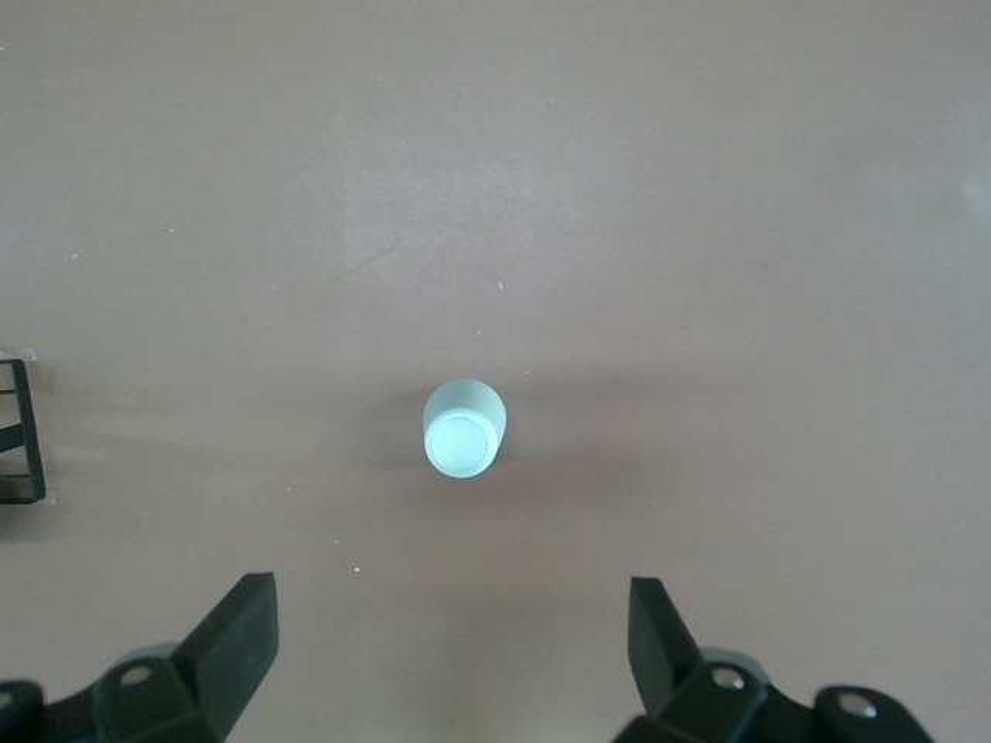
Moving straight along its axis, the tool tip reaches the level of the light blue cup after 12 in.
